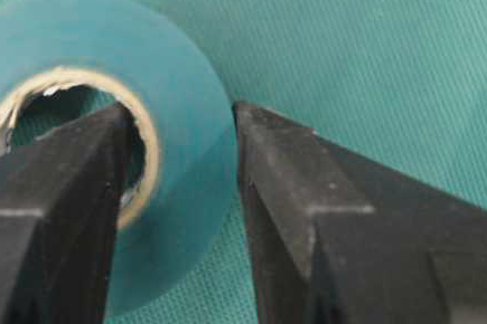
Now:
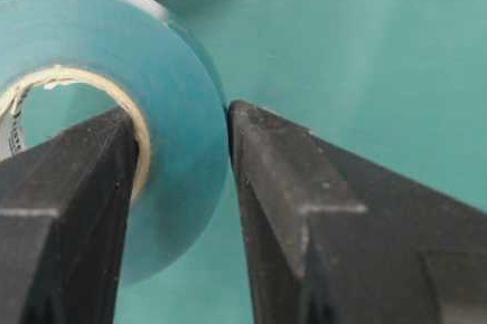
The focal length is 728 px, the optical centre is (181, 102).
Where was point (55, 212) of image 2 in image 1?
on the gripper
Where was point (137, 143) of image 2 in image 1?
moved
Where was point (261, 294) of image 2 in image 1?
on the gripper
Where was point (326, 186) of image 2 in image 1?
on the gripper
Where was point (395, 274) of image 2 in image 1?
on the gripper
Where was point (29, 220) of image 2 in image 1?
on the gripper
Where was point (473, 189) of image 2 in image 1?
out of view
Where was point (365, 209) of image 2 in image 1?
on the gripper
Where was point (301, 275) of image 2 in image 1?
on the gripper
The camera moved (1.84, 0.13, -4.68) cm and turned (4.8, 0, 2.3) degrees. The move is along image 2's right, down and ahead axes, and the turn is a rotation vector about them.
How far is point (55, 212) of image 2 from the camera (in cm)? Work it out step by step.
In image 1: it moves with the camera, so can't triangulate
Depth by eye ≈ 9.4 cm
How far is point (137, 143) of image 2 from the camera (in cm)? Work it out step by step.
In image 1: it moved, so can't triangulate
Depth by eye ≈ 15.0 cm
